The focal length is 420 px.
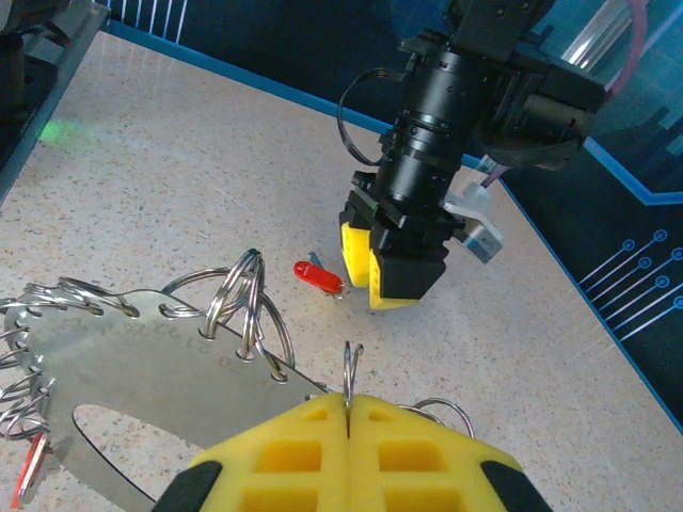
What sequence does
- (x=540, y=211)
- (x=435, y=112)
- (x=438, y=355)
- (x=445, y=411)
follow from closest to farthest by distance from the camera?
(x=435, y=112), (x=445, y=411), (x=438, y=355), (x=540, y=211)

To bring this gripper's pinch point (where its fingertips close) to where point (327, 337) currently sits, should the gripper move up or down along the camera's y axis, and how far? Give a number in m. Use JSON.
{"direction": "down", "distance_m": 0.029}

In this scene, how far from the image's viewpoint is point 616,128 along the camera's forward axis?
684mm

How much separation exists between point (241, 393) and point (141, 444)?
0.158 metres

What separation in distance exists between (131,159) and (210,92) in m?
0.201

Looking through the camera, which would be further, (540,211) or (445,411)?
(540,211)

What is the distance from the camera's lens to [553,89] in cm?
26.2

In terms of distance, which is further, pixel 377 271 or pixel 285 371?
pixel 377 271

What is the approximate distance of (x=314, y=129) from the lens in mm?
603

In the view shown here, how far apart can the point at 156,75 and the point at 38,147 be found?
0.214m

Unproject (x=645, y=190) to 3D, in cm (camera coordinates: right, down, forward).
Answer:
(45.8, -10.6, 62.7)

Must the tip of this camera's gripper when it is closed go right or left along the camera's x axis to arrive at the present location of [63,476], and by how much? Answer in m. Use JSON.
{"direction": "left", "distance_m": 0.141}

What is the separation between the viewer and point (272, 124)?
0.558m

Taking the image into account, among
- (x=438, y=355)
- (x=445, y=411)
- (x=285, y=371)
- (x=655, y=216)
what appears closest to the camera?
(x=285, y=371)

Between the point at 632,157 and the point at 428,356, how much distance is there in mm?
527

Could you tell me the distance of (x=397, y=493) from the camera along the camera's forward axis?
59mm

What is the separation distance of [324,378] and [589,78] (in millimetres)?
273

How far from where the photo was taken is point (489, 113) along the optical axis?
0.277 m

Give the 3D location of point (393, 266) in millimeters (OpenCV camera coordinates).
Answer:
(36, 4, 301)

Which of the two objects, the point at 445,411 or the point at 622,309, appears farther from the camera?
the point at 622,309

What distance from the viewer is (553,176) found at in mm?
775

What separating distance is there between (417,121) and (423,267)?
10.5 cm

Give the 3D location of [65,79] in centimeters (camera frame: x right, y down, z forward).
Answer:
(-28.2, -18.4, 42.0)

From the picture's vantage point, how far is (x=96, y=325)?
4.30 inches

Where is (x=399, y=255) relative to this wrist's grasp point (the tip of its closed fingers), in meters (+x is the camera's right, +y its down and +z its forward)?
(0.039, -0.038, 0.210)

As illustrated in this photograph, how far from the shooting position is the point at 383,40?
0.676 meters

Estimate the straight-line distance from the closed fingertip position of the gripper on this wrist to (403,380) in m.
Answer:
0.273
